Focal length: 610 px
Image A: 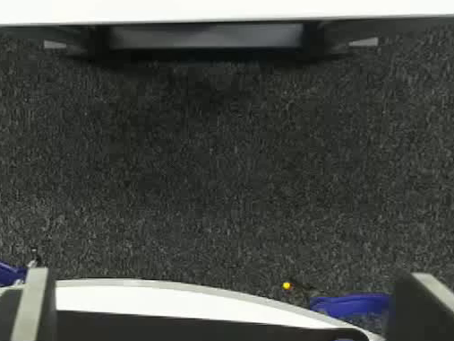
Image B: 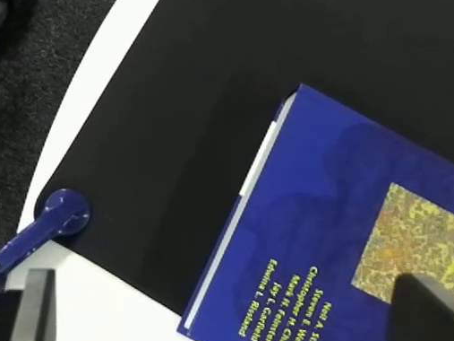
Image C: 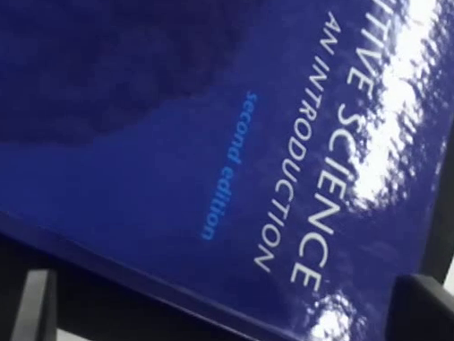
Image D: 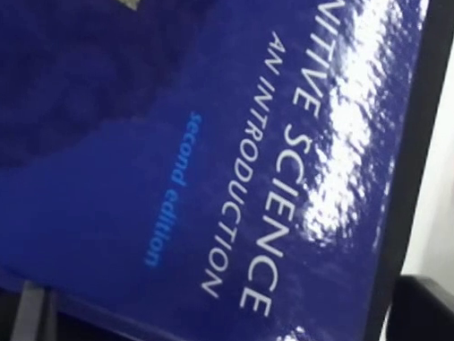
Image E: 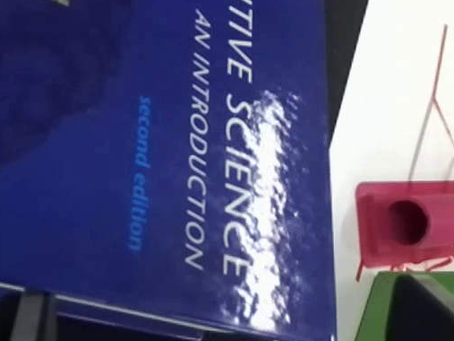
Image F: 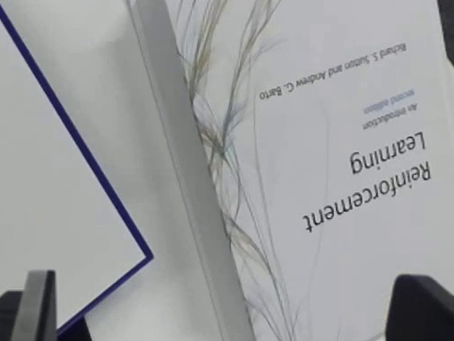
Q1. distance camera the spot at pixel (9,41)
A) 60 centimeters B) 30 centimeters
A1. B

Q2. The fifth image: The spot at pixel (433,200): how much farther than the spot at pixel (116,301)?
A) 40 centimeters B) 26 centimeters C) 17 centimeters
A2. C

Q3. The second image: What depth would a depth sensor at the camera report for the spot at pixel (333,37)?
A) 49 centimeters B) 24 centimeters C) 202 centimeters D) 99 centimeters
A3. A

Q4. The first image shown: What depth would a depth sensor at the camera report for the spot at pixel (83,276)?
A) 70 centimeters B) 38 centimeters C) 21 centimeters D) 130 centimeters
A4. D

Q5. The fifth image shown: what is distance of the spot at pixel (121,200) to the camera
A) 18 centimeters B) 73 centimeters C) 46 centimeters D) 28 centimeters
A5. A

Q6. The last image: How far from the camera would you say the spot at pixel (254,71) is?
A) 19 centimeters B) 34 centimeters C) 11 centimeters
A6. B

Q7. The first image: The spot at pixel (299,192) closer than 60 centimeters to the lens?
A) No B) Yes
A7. A

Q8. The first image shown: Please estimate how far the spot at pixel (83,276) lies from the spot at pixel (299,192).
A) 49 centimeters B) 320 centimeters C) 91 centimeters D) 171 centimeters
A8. A

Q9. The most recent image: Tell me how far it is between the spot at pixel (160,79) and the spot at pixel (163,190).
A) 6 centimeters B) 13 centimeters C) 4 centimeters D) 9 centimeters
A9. A

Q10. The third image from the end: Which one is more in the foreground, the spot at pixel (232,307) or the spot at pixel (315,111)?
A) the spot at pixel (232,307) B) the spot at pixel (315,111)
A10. A

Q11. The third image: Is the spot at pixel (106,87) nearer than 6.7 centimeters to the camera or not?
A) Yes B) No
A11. B

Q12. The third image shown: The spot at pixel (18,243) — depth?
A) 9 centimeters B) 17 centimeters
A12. B

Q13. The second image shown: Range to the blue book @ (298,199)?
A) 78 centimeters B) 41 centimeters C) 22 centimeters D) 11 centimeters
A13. B

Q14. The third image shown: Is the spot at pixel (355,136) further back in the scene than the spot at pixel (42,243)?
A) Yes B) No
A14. A

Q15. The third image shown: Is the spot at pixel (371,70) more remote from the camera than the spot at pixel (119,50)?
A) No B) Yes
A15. B

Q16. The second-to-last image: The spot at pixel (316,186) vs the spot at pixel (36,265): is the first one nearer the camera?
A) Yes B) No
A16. B

